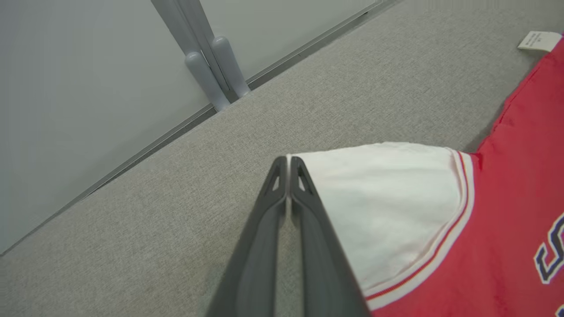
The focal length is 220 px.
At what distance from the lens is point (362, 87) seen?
0.768ft

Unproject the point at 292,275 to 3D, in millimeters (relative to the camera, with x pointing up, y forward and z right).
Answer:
(-94, 161, 8)

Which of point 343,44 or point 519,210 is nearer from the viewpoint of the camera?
point 519,210

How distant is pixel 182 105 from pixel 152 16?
8.32 inches

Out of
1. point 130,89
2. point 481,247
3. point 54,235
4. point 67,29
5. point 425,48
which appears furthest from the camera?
point 130,89

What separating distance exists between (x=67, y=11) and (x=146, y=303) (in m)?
0.39

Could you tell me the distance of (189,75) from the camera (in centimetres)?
48.1

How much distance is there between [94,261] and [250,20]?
495 millimetres

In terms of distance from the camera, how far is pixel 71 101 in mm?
367

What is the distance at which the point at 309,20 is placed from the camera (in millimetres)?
575

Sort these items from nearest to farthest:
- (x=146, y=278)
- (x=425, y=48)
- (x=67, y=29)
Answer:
(x=146, y=278), (x=425, y=48), (x=67, y=29)

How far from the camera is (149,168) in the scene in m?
0.22

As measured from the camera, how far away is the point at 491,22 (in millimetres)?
262

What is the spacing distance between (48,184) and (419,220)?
68.2cm

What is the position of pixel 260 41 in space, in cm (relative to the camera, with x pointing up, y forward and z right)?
(27.4, 53.1, -5.2)

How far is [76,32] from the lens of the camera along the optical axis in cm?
30.3

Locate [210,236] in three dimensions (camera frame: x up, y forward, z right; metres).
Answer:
(-0.072, 0.180, -0.060)

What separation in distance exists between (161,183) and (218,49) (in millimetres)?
370

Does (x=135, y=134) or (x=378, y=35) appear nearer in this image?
(x=378, y=35)

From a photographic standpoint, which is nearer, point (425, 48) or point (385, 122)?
point (385, 122)

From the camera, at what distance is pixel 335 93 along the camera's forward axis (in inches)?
9.25

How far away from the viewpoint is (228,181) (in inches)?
7.91

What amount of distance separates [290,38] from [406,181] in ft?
1.78
